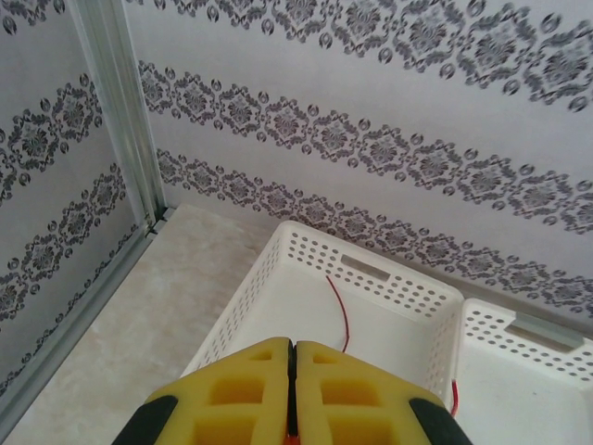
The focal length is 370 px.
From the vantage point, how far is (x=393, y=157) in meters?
0.426

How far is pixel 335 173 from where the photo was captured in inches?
18.46

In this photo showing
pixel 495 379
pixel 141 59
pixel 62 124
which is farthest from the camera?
pixel 495 379

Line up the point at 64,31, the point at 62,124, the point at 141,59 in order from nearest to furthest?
the point at 64,31, the point at 62,124, the point at 141,59

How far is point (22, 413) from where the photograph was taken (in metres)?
0.403

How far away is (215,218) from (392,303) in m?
0.304

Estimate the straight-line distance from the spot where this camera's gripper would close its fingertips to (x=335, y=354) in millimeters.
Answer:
15

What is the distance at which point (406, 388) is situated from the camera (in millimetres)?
68

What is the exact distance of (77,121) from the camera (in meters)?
0.424

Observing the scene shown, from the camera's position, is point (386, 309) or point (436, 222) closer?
point (436, 222)

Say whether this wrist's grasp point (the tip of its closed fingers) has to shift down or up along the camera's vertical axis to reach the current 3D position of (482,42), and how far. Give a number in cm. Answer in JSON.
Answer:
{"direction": "up", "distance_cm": 19.5}

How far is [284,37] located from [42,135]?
0.904 feet

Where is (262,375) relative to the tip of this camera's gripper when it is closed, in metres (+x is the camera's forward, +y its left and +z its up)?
(-0.021, 0.006, 0.004)

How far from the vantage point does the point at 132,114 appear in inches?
18.92

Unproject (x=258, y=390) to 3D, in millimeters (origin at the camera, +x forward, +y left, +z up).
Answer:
(72, 6, -33)

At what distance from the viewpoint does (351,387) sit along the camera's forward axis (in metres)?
0.073

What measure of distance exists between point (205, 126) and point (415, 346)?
40.3 cm

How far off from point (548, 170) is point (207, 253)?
1.454 ft

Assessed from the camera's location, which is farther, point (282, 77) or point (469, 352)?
point (469, 352)

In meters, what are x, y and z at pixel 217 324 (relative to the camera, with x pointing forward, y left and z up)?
(0.396, 0.079, -0.107)

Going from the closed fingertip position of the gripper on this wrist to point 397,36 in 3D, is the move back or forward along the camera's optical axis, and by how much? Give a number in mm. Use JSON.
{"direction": "forward", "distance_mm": 240}

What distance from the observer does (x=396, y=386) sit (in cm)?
6.9

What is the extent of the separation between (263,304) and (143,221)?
264mm

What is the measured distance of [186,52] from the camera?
1.343ft

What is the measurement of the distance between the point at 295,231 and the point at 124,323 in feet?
0.827

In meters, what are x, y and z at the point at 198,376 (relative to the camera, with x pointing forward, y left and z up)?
(0.072, 0.018, -0.030)
